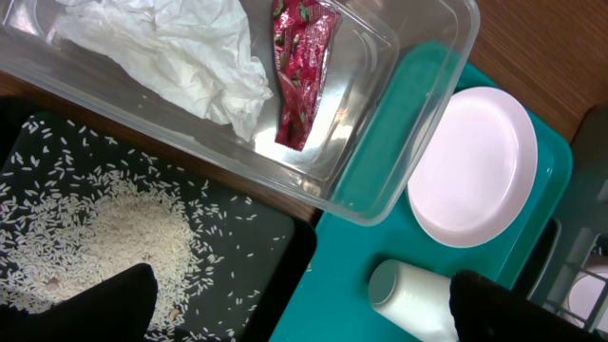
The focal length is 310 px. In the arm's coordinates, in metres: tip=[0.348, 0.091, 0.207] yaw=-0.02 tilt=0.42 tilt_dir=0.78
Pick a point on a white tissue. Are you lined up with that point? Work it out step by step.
White tissue: pixel (178, 41)
Going straight down, the gripper lands at: (238, 174)
Error right in the image ~ -0.045 m
Error up in the image ~ 0.108 m
Image right, in the arm's axes = (cos(yaw), sin(yaw)) = (cos(-0.02), sin(-0.02)) = (1.000, -0.020)
Image up, in the arm's axes = (-sin(yaw), cos(yaw)) = (0.020, 1.000)
Move = error right * image right + error up * image up = -0.045 * (1.000, -0.020) + 0.108 * (0.020, 1.000) = (-0.043, 0.109) m
Goal = tip + move = (0.348, 0.091) + (-0.043, 0.109) = (0.305, 0.200) m
Length of the move = sqrt((-0.043)**2 + 0.109**2) = 0.117 m
Lined up (within 0.02 m)? 0.117 >= 0.02, so no
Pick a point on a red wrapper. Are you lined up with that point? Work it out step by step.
Red wrapper: pixel (307, 20)
Going straight down, the gripper lands at: (238, 174)
Error right in the image ~ 0.055 m
Error up in the image ~ 0.132 m
Image right, in the arm's axes = (cos(yaw), sin(yaw)) = (cos(-0.02), sin(-0.02)) = (1.000, -0.020)
Image up, in the arm's axes = (-sin(yaw), cos(yaw)) = (0.020, 1.000)
Move = error right * image right + error up * image up = 0.055 * (1.000, -0.020) + 0.132 * (0.020, 1.000) = (0.058, 0.131) m
Goal = tip + move = (0.348, 0.091) + (0.058, 0.131) = (0.406, 0.222) m
Length of the move = sqrt(0.058**2 + 0.131**2) = 0.143 m
Lined up (within 0.02 m)? 0.143 >= 0.02, so no
